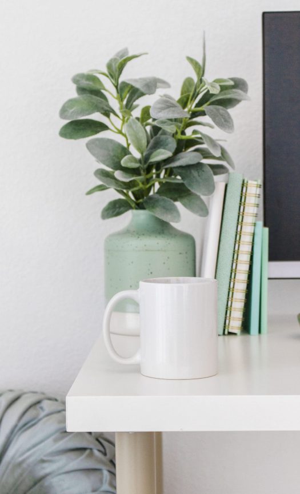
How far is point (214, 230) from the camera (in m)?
1.497
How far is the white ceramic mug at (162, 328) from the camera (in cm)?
126.4
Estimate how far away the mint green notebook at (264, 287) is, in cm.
151.2
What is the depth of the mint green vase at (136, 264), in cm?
149.3
